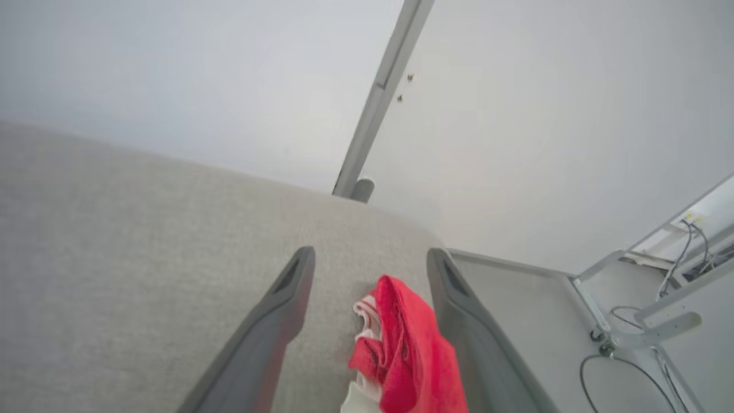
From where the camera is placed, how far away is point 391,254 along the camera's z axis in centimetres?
35.0

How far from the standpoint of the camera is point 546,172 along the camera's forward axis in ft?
2.441

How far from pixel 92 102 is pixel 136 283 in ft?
1.219

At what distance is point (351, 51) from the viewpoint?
418mm

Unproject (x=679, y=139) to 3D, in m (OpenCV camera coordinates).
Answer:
(0.844, -0.181, 0.725)

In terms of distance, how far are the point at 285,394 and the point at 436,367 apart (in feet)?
0.356

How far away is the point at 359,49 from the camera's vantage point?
0.418 m

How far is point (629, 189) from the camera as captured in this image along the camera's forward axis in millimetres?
845

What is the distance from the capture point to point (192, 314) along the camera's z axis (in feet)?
0.667

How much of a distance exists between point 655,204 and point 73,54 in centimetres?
145.9

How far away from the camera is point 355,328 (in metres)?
0.253

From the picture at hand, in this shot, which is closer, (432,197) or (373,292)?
(373,292)

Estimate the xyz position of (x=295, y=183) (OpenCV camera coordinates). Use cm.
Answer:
(-14.0, -4.4, 55.5)

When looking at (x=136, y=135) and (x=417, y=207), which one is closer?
(x=136, y=135)

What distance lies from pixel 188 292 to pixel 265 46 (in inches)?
13.41

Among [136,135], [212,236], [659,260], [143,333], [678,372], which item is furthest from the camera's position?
[659,260]

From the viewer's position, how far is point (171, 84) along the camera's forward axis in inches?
15.92

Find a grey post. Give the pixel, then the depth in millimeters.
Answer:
[379,103], 547 millimeters
